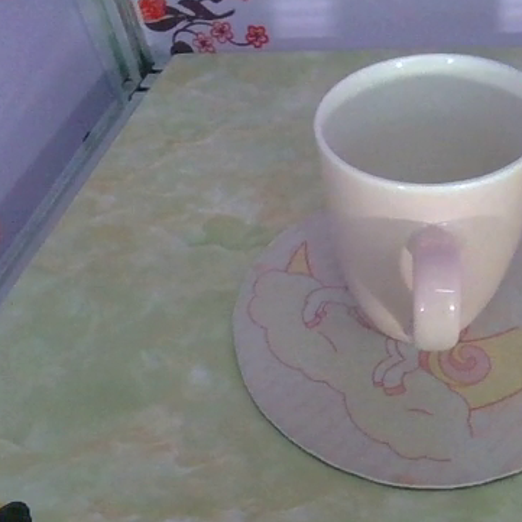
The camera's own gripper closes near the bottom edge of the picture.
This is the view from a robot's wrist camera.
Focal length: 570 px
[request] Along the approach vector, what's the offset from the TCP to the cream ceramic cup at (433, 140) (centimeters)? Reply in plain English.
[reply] For the fingertips to be even with the cream ceramic cup at (433, 140), the arm must advance 17.3 centimeters.
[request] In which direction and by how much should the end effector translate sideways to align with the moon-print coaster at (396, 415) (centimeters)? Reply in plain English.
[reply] To line the gripper up with the moon-print coaster at (396, 415), it needs to move 3.8 centimeters right.
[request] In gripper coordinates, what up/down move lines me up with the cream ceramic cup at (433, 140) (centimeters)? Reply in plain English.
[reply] For the arm to point straight at the cream ceramic cup at (433, 140), its up/down shift in the end effector's frame is 2.4 centimeters up.
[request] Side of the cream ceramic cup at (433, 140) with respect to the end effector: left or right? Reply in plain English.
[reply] Relative to the gripper, the cream ceramic cup at (433, 140) is on the right.
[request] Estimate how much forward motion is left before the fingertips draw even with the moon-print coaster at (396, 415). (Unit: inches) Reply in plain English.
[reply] To be level with the moon-print coaster at (396, 415), the gripper must still advance 4.8 inches.
